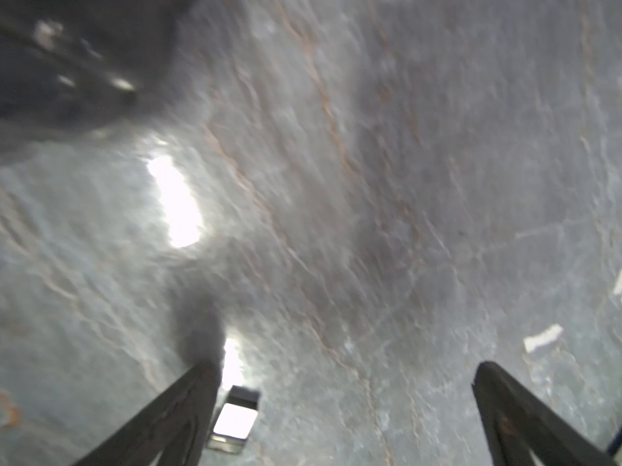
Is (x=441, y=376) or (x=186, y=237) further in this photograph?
(x=441, y=376)

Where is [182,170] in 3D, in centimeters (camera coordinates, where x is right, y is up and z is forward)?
(-3.7, 1.7, 8.3)

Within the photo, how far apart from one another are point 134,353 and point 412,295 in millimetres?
100

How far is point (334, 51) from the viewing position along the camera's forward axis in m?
0.077

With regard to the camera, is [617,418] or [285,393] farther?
[617,418]

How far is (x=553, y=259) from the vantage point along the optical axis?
0.103 m

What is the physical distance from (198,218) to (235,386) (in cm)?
6.2

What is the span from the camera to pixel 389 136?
0.085 metres

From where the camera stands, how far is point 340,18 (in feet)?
0.245

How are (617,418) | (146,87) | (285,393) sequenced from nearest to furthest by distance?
(146,87)
(285,393)
(617,418)

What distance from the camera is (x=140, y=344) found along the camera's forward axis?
3.84 inches

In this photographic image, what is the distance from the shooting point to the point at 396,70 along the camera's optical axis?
79 millimetres

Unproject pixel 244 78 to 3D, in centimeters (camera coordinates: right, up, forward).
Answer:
(-1.8, 4.1, 7.7)

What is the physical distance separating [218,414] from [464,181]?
0.123 m

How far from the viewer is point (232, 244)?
0.296 feet

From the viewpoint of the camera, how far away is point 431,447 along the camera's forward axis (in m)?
0.125

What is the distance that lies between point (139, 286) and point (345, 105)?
3.31 inches

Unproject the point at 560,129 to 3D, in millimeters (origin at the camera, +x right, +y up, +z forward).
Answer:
(91, 35, 88)

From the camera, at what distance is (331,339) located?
0.104 meters

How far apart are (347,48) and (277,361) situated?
0.336 ft

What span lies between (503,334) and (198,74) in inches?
5.76

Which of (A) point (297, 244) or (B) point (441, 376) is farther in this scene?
(B) point (441, 376)

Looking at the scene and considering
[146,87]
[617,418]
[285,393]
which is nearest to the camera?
[146,87]
